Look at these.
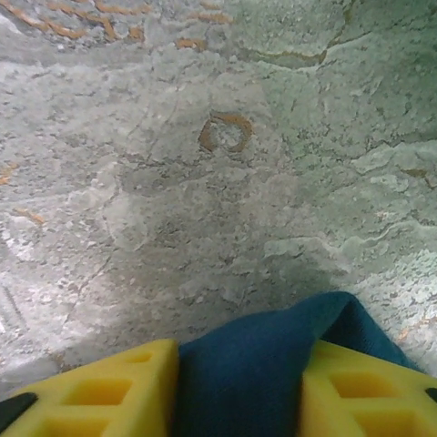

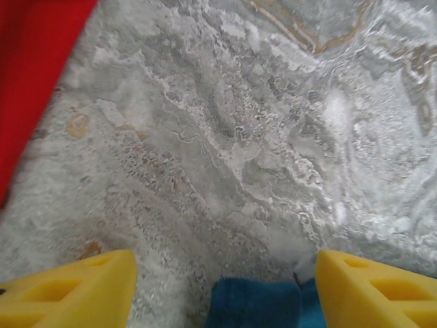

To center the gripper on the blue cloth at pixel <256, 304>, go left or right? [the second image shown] Right
